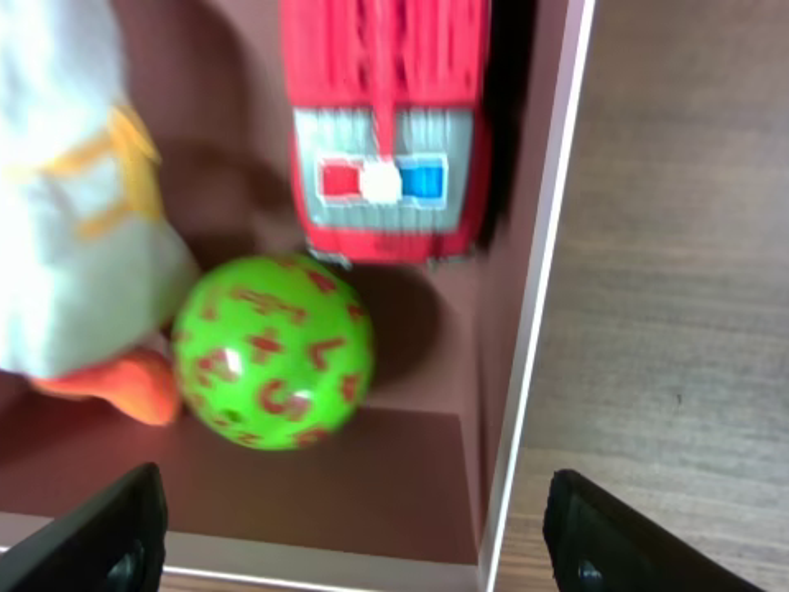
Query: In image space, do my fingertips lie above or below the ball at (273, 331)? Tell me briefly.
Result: In the image, the fingertips are below the ball at (273, 331).
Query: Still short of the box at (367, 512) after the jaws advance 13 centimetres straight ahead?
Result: No.
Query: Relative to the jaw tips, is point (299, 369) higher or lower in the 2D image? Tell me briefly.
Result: In the 2D image, point (299, 369) appears higher than the jaw tips.
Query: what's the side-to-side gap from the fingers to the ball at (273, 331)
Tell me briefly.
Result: 2.6 centimetres left, approximately.
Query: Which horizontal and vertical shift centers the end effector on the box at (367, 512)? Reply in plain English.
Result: 0.1 centimetres right and 6.0 centimetres down in the gripper's own frame.
